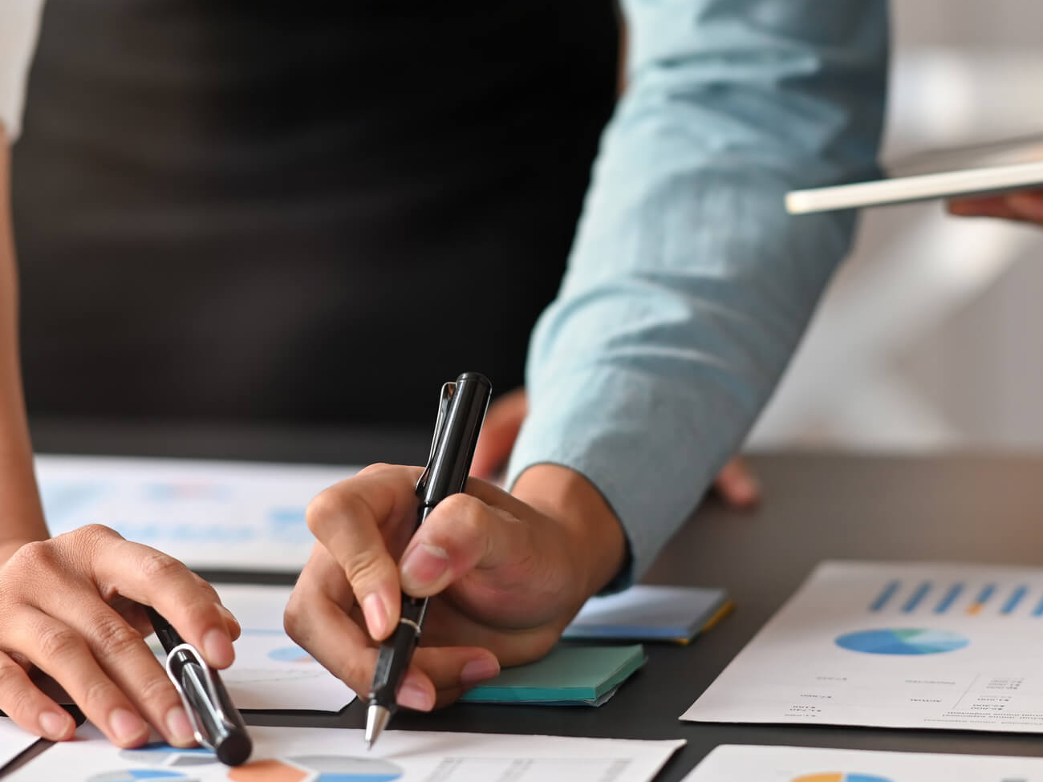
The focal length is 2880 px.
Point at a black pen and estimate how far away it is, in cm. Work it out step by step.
Position in the image: (428, 491)
Edges: (369, 746), (472, 373)
Span in the image = √((472 - 369)² + (746 - 373)²) = 387 px
Physical span ≈ 14.2 cm
Depth = focal length × physical span / span in the image = 2880 × 14.2 / 387 = 105.7 cm
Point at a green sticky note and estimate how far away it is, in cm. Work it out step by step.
Position in the image: (564, 677)
Edges: (461, 701), (643, 662)
Span in the image = √((643 - 461)² + (701 - 662)²) = 186 px
Physical span ≈ 6.9 cm
Depth = focal length × physical span / span in the image = 2880 × 6.9 / 186 = 106.8 cm
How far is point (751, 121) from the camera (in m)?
1.32
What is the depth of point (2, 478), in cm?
115.3
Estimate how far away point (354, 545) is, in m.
1.02
